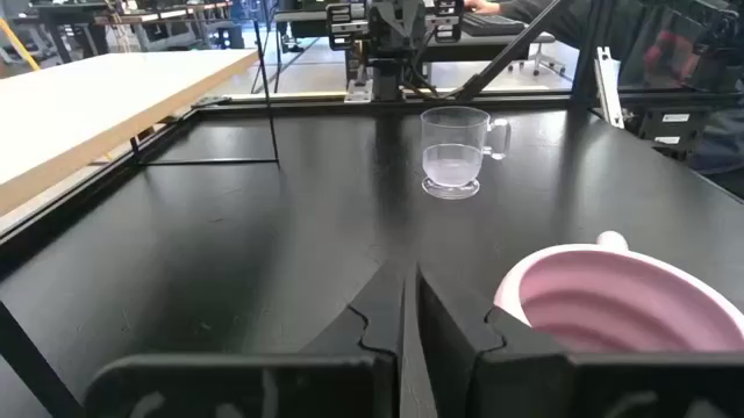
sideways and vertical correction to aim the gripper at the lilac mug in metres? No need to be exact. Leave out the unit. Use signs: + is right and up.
(0.09, -0.03)
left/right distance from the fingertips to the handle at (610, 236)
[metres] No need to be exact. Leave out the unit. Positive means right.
0.11
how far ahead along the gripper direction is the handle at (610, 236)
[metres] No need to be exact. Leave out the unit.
0.08
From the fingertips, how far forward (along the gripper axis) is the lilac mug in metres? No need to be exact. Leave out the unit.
0.05
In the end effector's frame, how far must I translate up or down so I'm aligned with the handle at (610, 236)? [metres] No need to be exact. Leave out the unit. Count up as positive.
-0.02
